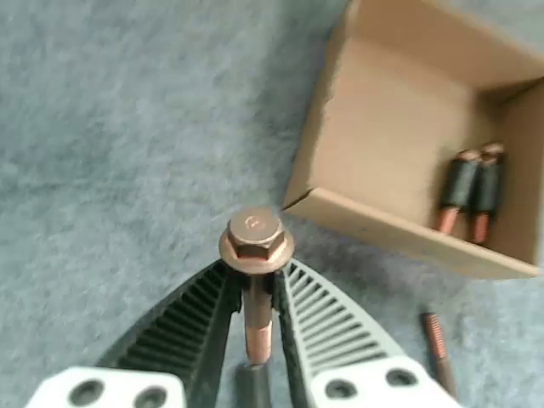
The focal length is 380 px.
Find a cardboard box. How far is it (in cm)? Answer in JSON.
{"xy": [420, 85], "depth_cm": 30.1}
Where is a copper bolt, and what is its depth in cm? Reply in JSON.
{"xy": [444, 376], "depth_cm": 24.4}
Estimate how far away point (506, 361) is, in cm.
26.2
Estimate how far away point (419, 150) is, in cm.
28.7
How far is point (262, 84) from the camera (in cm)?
27.0
